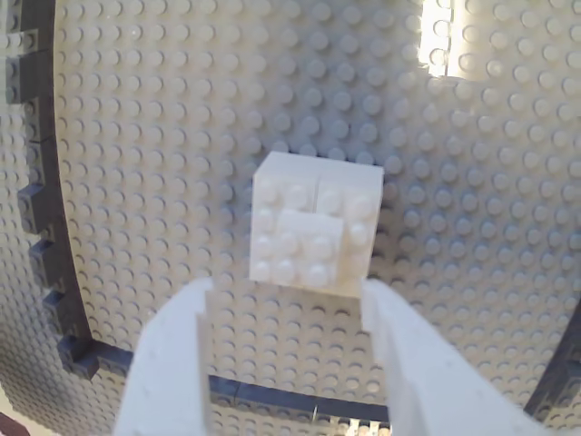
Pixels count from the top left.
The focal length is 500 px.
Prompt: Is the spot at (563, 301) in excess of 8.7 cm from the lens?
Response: Yep.

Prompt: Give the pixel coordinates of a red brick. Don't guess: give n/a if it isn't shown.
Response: n/a

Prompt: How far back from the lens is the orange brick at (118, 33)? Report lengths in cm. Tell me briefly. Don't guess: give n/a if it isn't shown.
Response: n/a

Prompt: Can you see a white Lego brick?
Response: Yep.

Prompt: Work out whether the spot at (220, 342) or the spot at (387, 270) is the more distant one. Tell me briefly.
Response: The spot at (220, 342) is more distant.

